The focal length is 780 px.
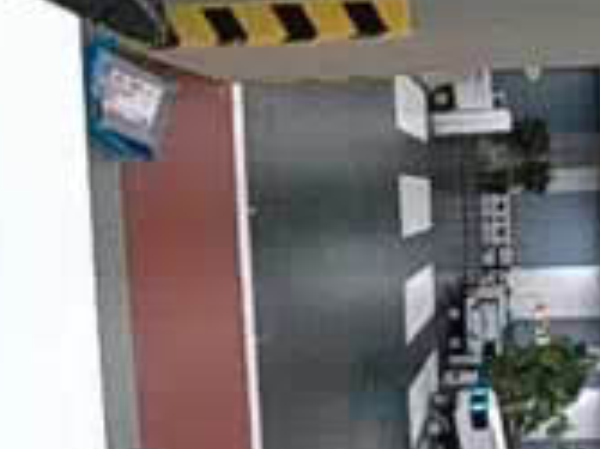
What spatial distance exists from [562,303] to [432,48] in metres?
10.350

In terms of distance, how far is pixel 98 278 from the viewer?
2.191 m

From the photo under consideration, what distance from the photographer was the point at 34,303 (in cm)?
50.1

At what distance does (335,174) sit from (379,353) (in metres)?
1.548

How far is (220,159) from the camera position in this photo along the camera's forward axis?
306.2cm

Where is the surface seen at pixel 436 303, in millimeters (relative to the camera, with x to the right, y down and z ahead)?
(1514, 875, 8494)

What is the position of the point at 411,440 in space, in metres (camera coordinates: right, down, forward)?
(0.970, 1.876, 6.683)

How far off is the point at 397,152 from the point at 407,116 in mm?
804

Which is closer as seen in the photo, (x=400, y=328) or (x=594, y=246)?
(x=400, y=328)

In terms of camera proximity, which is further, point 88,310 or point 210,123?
point 210,123

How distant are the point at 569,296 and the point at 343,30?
10.652 m

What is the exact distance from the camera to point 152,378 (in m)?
2.539

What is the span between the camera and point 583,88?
1163.2 centimetres

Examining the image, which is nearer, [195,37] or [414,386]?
[195,37]

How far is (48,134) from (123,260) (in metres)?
1.859

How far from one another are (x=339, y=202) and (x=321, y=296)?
704 millimetres

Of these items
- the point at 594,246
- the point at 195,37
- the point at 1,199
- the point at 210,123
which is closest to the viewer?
the point at 1,199

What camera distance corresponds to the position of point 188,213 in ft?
9.213

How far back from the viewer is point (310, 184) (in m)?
4.184

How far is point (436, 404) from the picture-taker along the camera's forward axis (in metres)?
7.790

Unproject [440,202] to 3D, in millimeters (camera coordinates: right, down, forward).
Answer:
(1713, -263, 9372)

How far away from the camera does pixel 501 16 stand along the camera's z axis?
197.8 centimetres

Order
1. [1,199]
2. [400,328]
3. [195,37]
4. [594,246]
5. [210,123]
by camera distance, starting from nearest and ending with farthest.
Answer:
[1,199]
[195,37]
[210,123]
[400,328]
[594,246]
